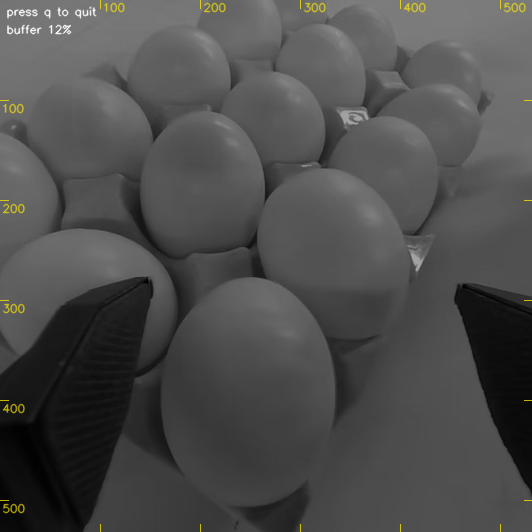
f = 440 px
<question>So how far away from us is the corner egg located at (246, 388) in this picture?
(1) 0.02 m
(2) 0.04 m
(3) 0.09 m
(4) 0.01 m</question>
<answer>3</answer>
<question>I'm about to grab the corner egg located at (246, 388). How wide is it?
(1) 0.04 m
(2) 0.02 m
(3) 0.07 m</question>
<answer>1</answer>
